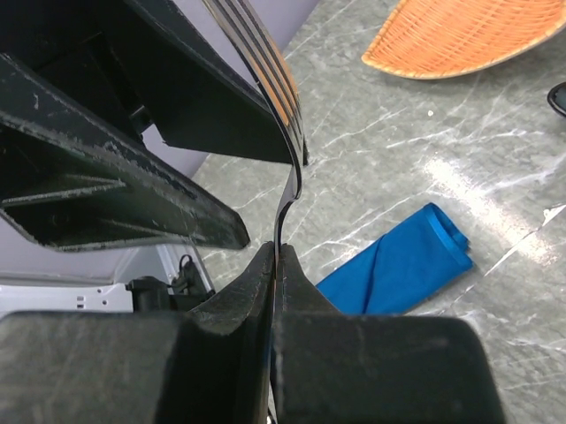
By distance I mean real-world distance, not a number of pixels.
Question: How distant is the spot at pixel <419, 234> from the spot at pixel <299, 157>?
Answer: 291mm

Question: If I'm looking through this camera, how far away is the spot at pixel <353, 204>?
Answer: 472mm

Question: For this image, determine the depth of the spot at pixel <400, 76>.
Answer: 435mm

Question: What's nearer the camera in this picture, the spot at pixel <317, 383> or the spot at pixel <226, 172>?
Answer: The spot at pixel <317, 383>

